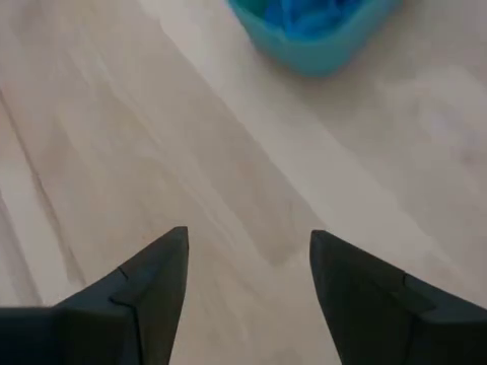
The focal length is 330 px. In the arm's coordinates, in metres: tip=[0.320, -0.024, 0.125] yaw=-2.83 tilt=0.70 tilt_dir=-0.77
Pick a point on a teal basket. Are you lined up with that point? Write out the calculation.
Teal basket: pixel (314, 56)
Going straight down, the gripper lands at: (306, 254)
Error right in the picture ≈ 0.018 m
Error up in the picture ≈ 0.128 m
Picture right, in the arm's axes = (cos(yaw), sin(yaw)) = (cos(-2.83), sin(-2.83)) = (-0.952, -0.307)
Picture up, in the arm's axes = (-sin(yaw), cos(yaw)) = (0.307, -0.952)
Move = error right × picture right + error up × picture up = 0.018 × (-0.952, -0.307) + 0.128 × (0.307, -0.952) = (0.022, -0.127) m
Goal = tip + move = (0.320, -0.024) + (0.022, -0.127) = (0.342, -0.151) m
Distance to move = √(0.022² + (-0.127)²) = 0.129 m
Lined up (within 0.02 m)? 0.129 ≥ 0.02, so no
